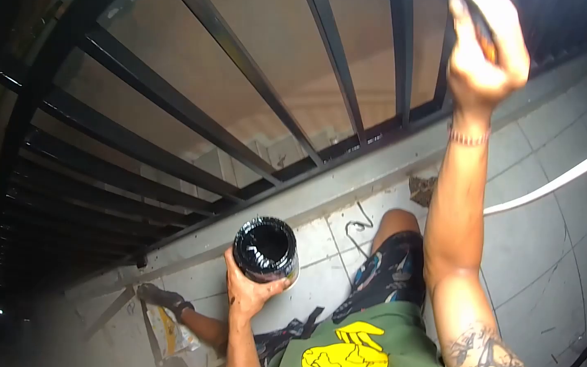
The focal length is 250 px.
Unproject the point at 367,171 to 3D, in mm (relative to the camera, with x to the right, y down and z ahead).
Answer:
(200, -33, 671)

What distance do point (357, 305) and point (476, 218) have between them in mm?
378

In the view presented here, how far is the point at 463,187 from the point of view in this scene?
0.215 meters

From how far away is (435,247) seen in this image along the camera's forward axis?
265 mm

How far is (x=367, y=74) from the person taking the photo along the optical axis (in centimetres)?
120.8

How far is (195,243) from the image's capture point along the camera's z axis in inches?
31.85

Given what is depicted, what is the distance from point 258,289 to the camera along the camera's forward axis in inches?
14.92

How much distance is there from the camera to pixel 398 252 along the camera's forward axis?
1.772 feet

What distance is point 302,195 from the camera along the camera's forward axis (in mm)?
717

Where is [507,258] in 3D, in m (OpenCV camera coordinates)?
(0.666, 0.244, 0.556)

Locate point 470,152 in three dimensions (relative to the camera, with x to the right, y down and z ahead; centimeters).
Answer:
(16.6, -2.8, 19.5)

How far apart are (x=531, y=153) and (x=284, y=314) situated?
104.5 centimetres

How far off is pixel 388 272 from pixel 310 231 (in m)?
0.340

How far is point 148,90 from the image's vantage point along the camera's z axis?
0.243 meters

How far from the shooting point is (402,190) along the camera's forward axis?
748 mm
